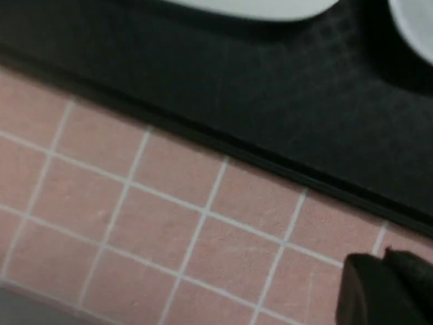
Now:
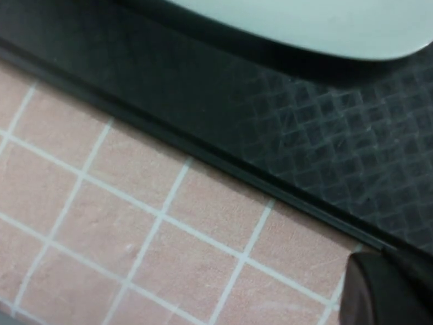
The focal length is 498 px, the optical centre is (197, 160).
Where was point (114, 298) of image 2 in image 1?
[93, 260]
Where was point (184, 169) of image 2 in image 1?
[145, 137]
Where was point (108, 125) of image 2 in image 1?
[71, 103]
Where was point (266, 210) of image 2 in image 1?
[222, 166]
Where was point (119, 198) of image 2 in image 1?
[87, 171]
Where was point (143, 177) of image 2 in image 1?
[107, 149]
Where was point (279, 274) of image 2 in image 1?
[237, 222]
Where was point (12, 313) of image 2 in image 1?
out of view
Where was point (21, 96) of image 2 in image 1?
out of view
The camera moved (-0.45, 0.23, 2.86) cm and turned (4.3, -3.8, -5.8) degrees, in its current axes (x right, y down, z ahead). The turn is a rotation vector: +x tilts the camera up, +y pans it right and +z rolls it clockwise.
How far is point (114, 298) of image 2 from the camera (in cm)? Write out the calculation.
In image 1: (93, 260)
Lens distortion: small
Without the rotation = (93, 260) rotated by (-4.3, 3.8, 5.8) degrees = (114, 289)
Disparity in y = 289 - 298 = -9 px, too small to triangulate
Estimated depth ≈ 26.9 cm
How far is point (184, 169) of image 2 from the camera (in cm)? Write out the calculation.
In image 1: (145, 137)
Lens distortion: small
Without the rotation = (145, 137) rotated by (-4.3, 3.8, 5.8) degrees = (179, 171)
Disparity in x = 179 - 184 = -5 px, too small to triangulate
Estimated depth ≈ 27.1 cm
